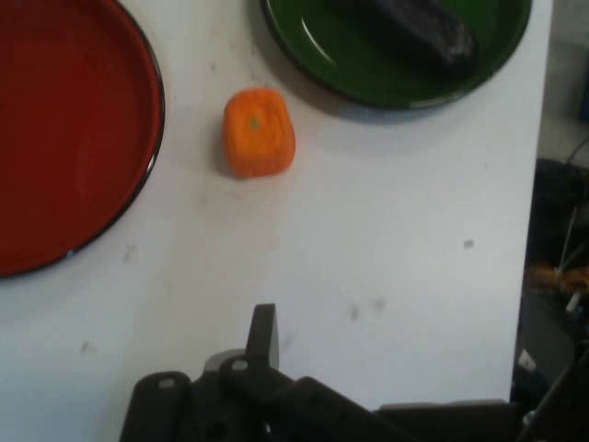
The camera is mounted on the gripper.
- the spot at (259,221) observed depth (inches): 17.3
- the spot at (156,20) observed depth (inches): 18.2
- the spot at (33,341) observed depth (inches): 16.4
